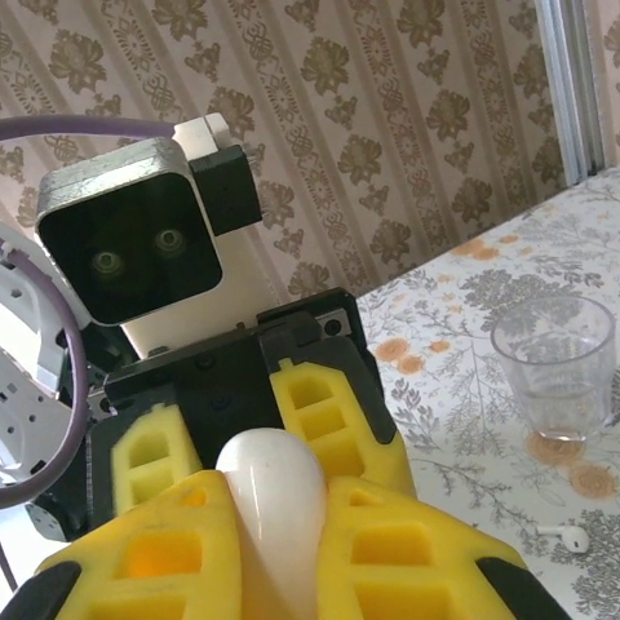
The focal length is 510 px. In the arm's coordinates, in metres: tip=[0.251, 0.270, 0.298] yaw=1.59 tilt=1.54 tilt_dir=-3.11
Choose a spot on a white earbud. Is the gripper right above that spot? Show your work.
White earbud: pixel (575, 539)
Going straight down, the gripper lands at: (277, 501)
Error right in the picture ≈ 0.099 m
Error up in the picture ≈ 0.155 m (measured parallel to the ground, though from here the point appears below the landing spot)
Picture right, in the arm's axes = (cos(yaw), sin(yaw)) = (cos(1.59), sin(1.59)) = (-0.019, 1.000)
Picture up, in the arm's axes = (-sin(yaw), cos(yaw)) = (-1.000, -0.019)
Move = error right · picture right + error up · picture up = 0.099 · (-0.019, 1.000) + 0.155 · (-1.000, -0.019) = (-0.157, 0.096) m
Goal = tip + move = (0.251, 0.270) + (-0.157, 0.096) = (0.094, 0.366) m
Distance to move = √((-0.157)² + 0.096²) = 0.184 m
Lined up (within 0.02 m)? 0.184 ≥ 0.02, so no
